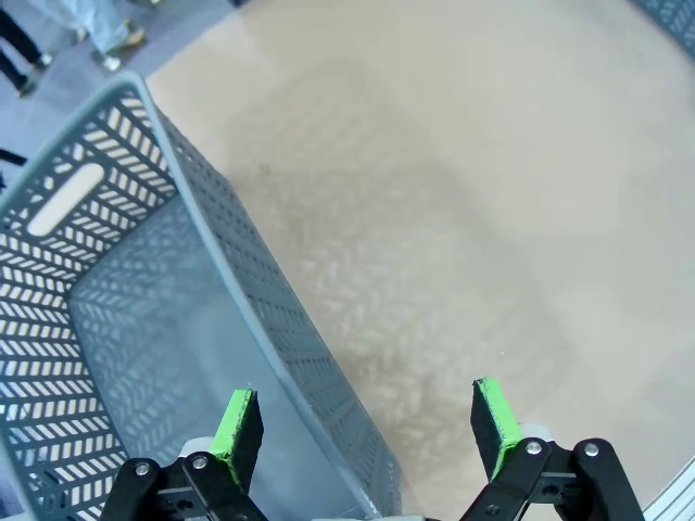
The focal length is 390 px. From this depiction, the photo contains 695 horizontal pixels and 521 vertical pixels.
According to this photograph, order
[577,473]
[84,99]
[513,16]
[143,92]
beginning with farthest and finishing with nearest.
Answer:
[84,99] → [513,16] → [143,92] → [577,473]

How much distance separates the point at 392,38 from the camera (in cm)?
30.4

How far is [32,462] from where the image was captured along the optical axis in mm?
182

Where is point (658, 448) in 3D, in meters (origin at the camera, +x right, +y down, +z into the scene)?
(0.238, 0.143, 0.207)

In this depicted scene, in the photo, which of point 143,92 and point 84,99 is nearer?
point 143,92

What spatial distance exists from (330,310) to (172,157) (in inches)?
5.93

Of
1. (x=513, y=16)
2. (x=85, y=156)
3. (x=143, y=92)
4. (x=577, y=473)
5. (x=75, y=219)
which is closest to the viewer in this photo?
(x=577, y=473)

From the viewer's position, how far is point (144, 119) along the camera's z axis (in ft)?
0.731

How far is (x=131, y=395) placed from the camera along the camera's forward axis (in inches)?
11.30

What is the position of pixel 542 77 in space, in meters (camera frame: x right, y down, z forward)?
(0.161, -0.152, 0.274)

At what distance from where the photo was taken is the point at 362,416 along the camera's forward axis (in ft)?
0.766

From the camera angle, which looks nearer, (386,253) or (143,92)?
(143,92)

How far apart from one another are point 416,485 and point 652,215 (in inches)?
10.54

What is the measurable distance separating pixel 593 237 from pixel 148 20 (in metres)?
2.186

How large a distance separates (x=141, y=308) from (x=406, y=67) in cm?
29.5

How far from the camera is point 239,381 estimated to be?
27.3 cm

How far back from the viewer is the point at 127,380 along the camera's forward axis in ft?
0.951

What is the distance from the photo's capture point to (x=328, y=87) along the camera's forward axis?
30.5 centimetres

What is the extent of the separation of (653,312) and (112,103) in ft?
1.291

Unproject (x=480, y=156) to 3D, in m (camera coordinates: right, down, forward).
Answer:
(0.098, -0.077, 0.273)

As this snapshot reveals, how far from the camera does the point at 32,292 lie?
0.272 metres

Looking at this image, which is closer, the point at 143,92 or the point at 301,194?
the point at 143,92

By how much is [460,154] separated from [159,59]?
177.8 cm
